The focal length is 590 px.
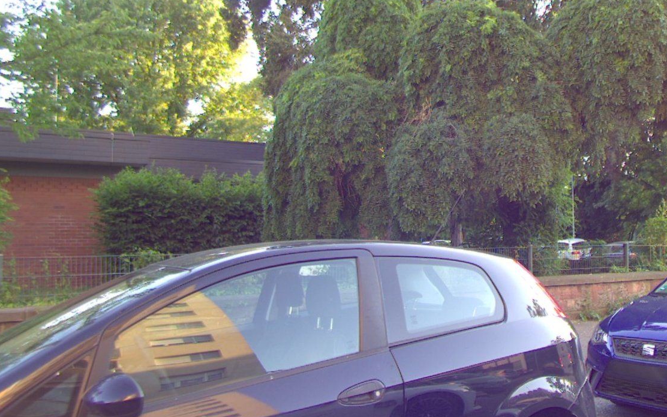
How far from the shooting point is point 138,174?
1446 cm

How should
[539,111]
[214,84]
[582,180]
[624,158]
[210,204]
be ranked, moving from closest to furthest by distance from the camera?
[539,111]
[210,204]
[624,158]
[582,180]
[214,84]

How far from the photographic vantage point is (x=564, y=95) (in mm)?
9263

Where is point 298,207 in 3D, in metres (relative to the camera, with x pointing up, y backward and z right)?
(0.02, -10.46, -0.58)

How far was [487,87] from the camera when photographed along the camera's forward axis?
9374 millimetres

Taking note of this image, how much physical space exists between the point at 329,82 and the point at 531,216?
15.1 ft

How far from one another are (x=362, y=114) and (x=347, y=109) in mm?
262

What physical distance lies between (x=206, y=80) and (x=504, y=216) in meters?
39.0

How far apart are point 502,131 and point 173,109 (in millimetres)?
36675

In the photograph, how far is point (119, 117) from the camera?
4676 centimetres

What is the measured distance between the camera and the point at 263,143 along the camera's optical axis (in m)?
11.3

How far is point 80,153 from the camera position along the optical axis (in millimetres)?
15590

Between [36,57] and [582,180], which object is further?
[582,180]

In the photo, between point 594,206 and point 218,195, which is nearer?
point 218,195

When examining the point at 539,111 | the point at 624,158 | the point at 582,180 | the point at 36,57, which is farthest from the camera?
the point at 582,180

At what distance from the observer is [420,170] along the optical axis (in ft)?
30.0

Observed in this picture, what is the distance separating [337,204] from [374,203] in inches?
74.6

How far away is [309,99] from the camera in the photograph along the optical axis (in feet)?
34.0

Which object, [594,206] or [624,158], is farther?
[594,206]

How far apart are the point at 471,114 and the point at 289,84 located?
364 centimetres

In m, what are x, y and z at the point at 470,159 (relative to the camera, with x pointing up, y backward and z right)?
(0.76, -9.26, 2.20)

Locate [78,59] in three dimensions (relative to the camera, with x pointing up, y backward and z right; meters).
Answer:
(2.61, -11.53, -4.57)

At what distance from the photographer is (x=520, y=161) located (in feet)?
28.2
